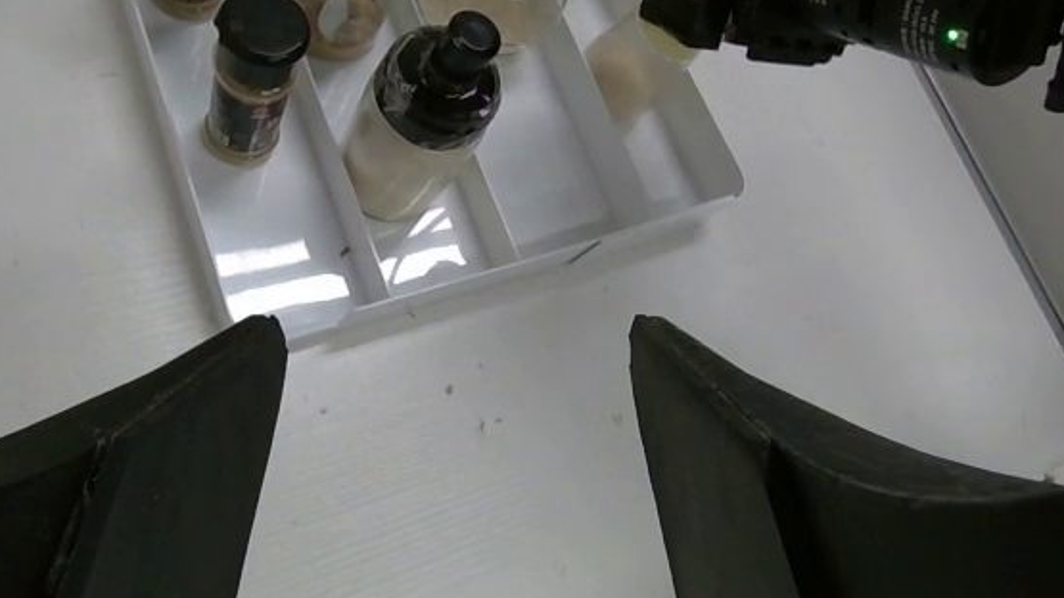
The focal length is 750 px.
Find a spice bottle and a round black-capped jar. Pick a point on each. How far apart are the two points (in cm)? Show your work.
Spice bottle: pixel (430, 102), depth ≈ 34.2 cm
Round black-capped jar: pixel (259, 22), depth ≈ 32.9 cm
Gap across the image ≈ 8.1 cm
Depth gap = 34.2 − 32.9 = 1.3 cm
Distance = √(gap across the image² + depth gap²) = √(8.1² + 1.3²) = 8.2 cm
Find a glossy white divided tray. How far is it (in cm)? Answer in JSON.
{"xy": [558, 188], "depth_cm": 49.2}
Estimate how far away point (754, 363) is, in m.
0.511
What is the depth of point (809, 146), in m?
0.616
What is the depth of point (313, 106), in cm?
42.6
